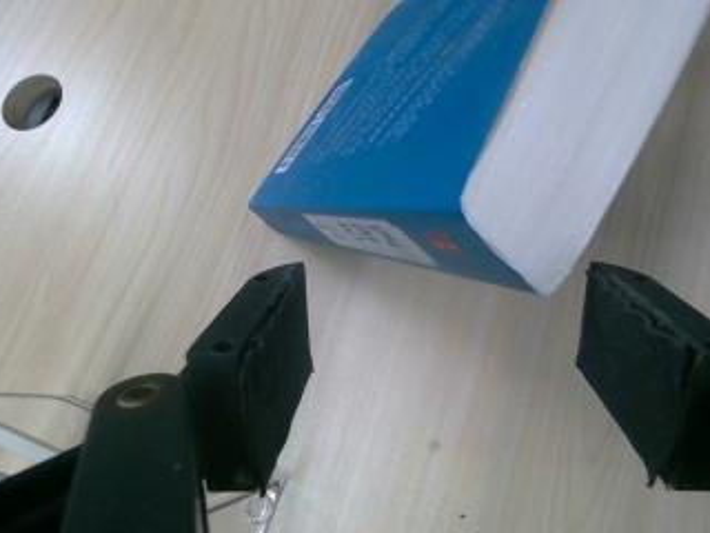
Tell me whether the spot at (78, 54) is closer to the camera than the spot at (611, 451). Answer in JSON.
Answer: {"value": false}
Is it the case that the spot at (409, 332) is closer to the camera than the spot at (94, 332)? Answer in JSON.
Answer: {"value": true}
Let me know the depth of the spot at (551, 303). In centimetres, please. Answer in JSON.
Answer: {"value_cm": 26.8}
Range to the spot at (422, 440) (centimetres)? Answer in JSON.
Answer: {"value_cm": 26.2}
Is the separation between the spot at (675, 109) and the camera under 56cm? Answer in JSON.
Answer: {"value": true}
